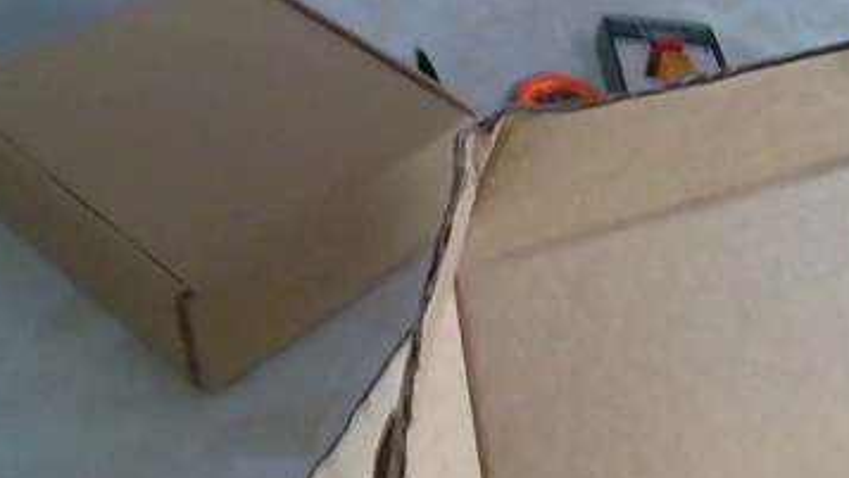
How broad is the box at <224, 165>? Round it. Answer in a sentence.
From the image, the width of the box at <224, 165> is estimated at 0.16 metres.
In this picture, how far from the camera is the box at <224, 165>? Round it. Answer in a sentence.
The camera is separated from the box at <224, 165> by 0.35 metres.
